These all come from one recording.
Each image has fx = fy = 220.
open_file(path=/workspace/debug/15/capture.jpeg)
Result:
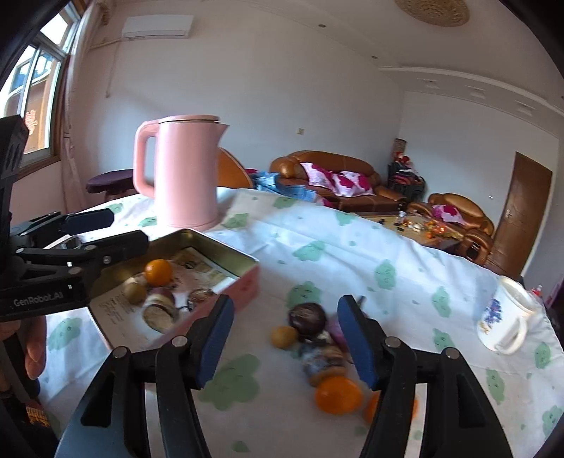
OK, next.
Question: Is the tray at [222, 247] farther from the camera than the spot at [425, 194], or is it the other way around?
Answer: spot at [425, 194]

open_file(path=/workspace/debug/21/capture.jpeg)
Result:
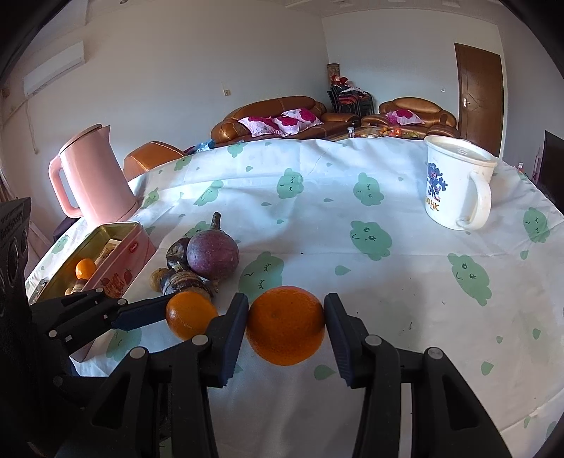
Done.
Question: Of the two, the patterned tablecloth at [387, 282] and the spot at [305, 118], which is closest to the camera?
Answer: patterned tablecloth at [387, 282]

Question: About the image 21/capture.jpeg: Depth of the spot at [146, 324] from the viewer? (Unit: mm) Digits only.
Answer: 125

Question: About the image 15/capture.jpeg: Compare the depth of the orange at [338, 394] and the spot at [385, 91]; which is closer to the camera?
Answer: orange at [338, 394]

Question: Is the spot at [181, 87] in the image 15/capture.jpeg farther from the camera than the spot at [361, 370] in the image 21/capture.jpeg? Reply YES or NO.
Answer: YES

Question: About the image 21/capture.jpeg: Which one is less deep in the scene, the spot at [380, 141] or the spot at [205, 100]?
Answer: spot at [380, 141]

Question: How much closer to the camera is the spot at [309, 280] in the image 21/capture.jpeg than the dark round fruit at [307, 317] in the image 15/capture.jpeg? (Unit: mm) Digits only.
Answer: 35

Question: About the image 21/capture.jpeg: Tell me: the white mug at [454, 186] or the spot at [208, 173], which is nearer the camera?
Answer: white mug at [454, 186]

